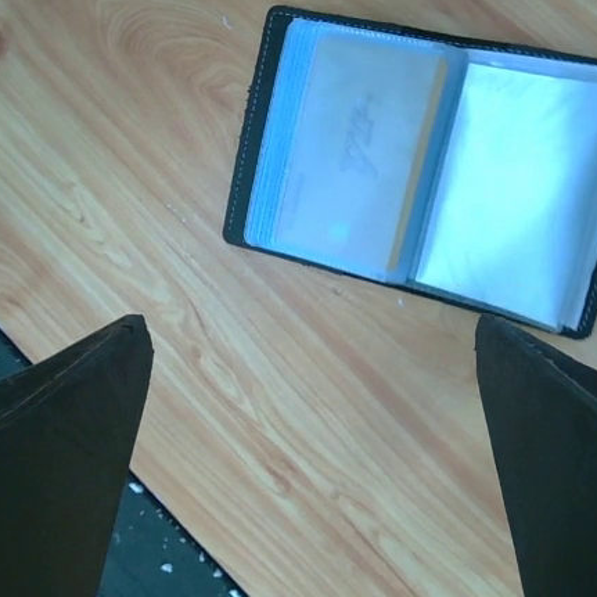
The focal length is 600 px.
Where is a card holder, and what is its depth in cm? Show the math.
Position in the image: (441, 159)
Opposite edges: (441, 299), (490, 42)
Span in pixels = √((490 - 441)² + (299 - 42)²) = 262 px
Real span ≈ 10.1 cm
Distance = focal length · real span / span in pixels = 600 · 10.1 / 262 = 23.1 cm
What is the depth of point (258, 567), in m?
0.288
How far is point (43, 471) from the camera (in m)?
0.092
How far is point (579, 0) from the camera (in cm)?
22.1
